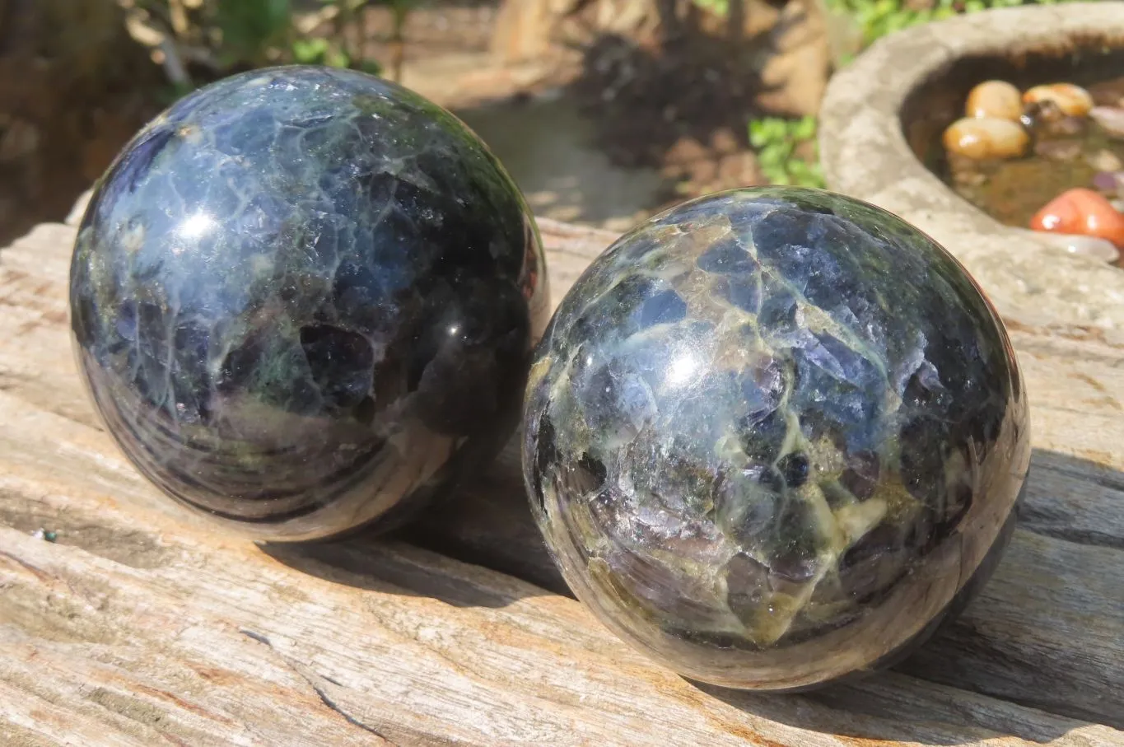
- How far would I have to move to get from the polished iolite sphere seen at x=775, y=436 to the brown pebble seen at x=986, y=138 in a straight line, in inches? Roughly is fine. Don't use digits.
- eight inches
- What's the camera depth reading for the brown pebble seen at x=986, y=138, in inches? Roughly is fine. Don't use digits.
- fifteen inches
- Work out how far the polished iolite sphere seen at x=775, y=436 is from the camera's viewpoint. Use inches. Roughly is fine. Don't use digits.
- nine inches
